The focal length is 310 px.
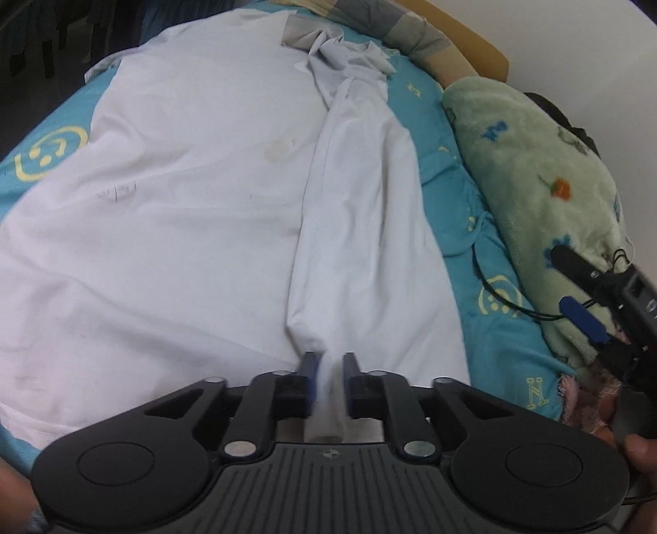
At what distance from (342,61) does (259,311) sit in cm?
39.7

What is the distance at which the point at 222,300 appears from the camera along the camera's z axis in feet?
0.578

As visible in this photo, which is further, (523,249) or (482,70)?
(482,70)

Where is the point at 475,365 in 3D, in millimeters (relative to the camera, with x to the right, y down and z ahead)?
(148, 83, 283)

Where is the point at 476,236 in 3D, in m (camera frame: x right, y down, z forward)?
(0.203, -0.068, 0.394)

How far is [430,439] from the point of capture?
2.47 inches

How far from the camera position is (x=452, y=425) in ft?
0.239

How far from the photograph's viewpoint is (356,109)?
1.040 feet

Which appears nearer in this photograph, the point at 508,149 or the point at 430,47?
the point at 508,149

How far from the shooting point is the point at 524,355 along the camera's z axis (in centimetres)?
32.9

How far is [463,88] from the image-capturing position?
45.8 centimetres

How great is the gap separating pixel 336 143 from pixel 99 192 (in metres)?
0.216

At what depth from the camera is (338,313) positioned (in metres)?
0.197

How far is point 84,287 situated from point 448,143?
568 millimetres

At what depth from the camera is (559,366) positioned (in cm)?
34.2

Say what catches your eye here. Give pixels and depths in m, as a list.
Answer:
- white shirt (185, 197): 0.195 m

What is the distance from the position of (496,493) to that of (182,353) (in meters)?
0.158

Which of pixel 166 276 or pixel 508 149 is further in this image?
pixel 508 149
